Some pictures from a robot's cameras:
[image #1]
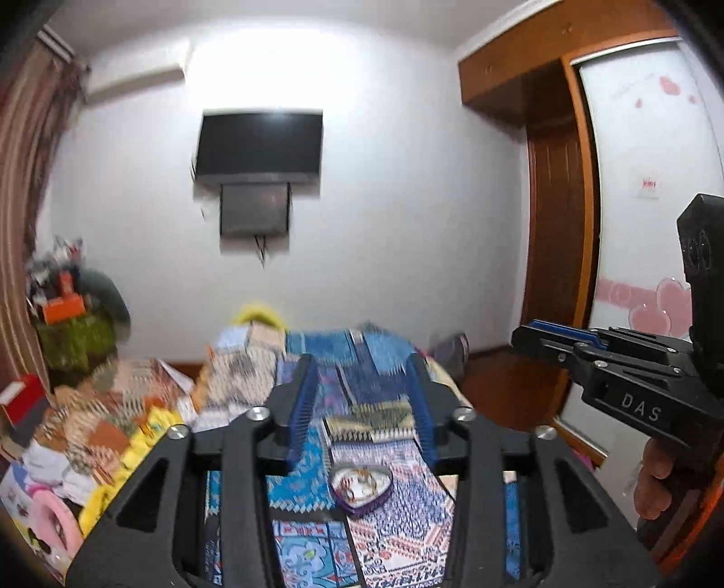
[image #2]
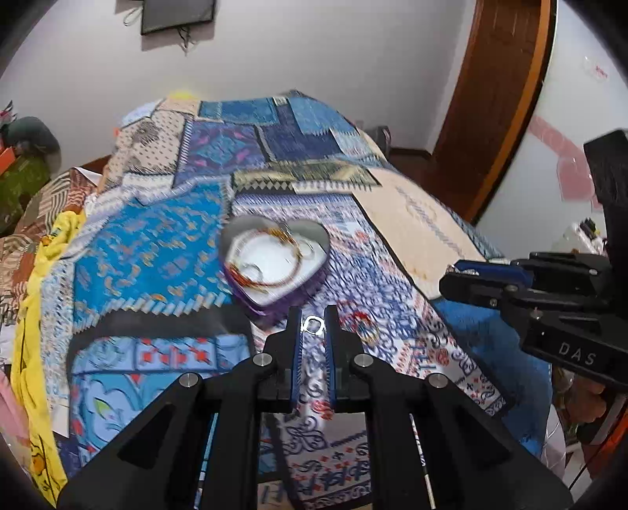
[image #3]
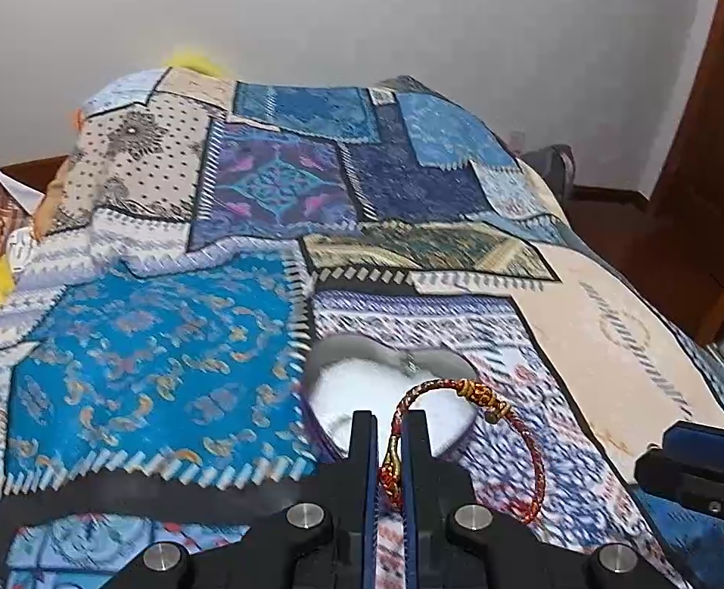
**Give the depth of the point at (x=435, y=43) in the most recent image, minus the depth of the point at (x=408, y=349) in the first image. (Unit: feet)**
1.3 ft

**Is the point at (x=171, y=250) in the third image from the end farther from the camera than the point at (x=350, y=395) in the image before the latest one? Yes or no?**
Yes

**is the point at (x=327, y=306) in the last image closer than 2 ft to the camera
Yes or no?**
Yes

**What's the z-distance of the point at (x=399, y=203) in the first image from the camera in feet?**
5.6 ft

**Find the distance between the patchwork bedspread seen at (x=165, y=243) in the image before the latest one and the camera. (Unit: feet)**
0.8 ft

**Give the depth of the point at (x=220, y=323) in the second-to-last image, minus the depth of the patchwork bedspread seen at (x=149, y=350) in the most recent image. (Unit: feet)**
-0.3 ft

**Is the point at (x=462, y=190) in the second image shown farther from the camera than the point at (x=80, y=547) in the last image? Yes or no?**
Yes

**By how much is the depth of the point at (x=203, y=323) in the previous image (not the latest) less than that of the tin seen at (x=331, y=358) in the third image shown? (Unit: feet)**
0.3 ft

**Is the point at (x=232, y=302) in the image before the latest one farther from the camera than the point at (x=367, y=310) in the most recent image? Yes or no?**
No

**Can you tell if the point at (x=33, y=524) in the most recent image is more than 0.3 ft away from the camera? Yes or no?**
Yes

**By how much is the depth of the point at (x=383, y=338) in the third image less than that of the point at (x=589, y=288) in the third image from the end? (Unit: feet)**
2.1 ft

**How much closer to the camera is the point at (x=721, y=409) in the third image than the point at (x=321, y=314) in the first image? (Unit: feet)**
4.6 ft

